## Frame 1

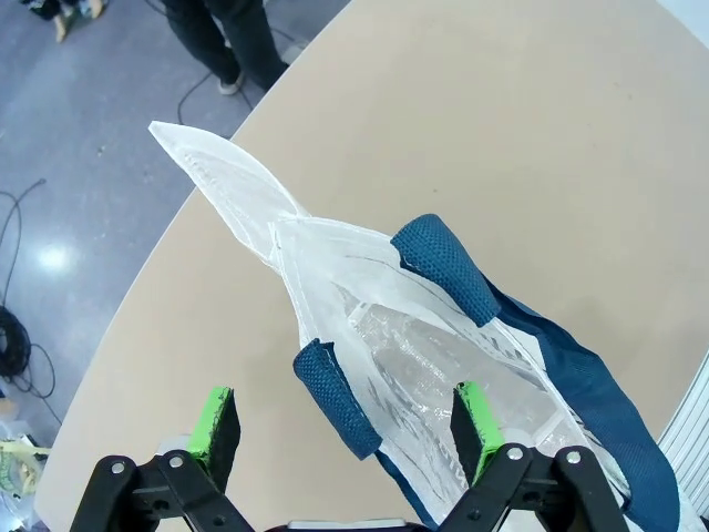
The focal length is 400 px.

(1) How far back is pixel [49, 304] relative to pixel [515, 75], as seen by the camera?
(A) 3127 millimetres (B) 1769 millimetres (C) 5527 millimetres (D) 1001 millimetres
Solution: D
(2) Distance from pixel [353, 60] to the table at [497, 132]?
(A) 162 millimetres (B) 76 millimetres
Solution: A
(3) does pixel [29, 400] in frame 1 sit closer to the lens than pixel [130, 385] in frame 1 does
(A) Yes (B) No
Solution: B
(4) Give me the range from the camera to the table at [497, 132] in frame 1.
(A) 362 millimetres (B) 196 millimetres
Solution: A
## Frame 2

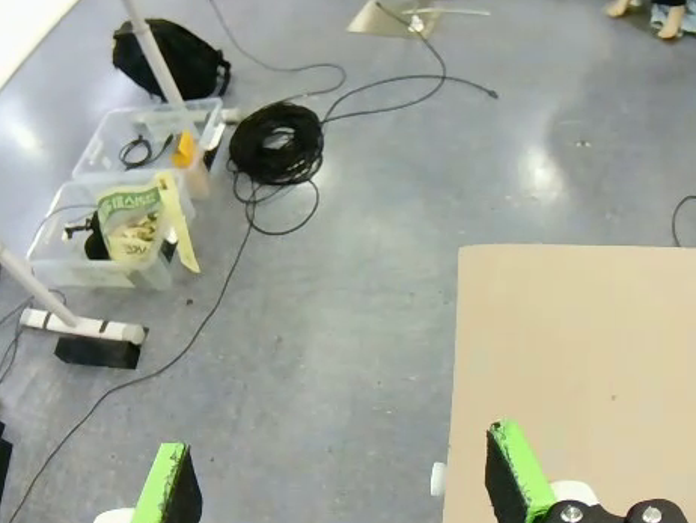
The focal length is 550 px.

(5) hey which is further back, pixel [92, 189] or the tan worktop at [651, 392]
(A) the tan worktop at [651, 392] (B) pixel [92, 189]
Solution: B
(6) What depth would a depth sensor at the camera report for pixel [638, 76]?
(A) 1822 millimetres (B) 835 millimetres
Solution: A
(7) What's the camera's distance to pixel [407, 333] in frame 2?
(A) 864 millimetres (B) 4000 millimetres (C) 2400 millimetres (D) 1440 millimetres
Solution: D
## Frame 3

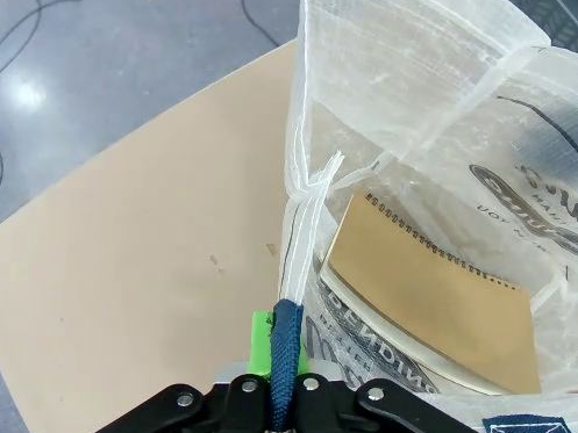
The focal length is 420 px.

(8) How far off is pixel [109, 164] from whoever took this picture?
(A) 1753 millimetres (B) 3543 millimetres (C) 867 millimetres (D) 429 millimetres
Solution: D
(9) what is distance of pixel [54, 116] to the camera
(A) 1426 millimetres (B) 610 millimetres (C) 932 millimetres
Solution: A
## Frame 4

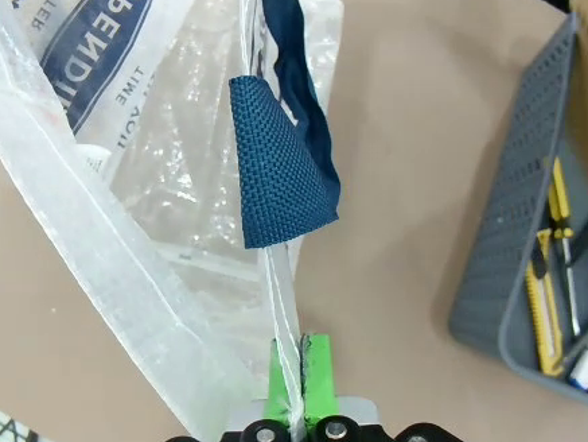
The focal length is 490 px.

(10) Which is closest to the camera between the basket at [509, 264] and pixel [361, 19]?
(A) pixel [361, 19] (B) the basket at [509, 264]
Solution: B
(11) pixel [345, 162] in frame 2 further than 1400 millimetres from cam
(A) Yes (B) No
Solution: A
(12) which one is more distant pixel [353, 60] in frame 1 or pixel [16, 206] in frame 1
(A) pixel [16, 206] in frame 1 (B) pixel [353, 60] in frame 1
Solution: A
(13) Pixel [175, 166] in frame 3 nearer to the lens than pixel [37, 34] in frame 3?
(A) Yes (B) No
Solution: A
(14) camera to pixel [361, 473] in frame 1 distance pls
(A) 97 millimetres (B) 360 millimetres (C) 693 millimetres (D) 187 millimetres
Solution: B
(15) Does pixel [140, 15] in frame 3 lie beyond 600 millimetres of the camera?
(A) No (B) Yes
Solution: B
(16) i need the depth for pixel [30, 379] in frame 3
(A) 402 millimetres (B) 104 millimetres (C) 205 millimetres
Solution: A
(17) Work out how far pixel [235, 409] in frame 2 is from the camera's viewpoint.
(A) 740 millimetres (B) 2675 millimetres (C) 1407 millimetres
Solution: C
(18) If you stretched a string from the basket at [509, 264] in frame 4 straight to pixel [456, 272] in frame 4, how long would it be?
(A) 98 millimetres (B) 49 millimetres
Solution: A
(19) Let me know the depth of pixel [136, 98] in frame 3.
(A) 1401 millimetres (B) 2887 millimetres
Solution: A
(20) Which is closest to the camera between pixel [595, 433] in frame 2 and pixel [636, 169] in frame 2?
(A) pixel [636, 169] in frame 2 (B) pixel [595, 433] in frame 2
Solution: B
